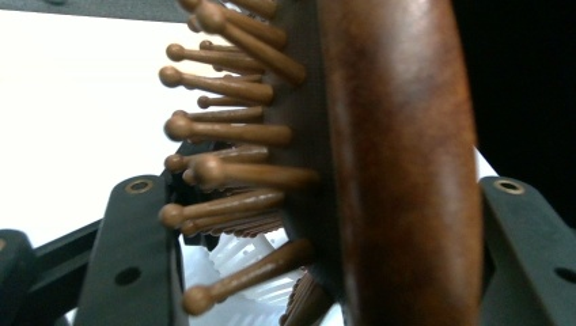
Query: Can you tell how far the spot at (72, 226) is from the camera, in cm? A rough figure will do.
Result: It's roughly 17 centimeters from the lens.
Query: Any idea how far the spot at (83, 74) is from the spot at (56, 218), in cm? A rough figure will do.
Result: Around 13 centimeters.
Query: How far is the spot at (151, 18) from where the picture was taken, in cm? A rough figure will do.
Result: It's roughly 121 centimeters from the lens.
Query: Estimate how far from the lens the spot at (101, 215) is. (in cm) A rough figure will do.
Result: Estimated at 18 centimeters.
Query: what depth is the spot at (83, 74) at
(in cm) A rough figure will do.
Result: Roughly 24 centimeters from the viewpoint.
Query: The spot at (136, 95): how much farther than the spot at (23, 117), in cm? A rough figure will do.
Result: About 5 centimeters.
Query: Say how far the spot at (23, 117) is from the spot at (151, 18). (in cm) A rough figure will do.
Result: Close to 123 centimeters.
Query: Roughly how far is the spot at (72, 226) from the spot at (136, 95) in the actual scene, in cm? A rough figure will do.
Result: Close to 11 centimeters.
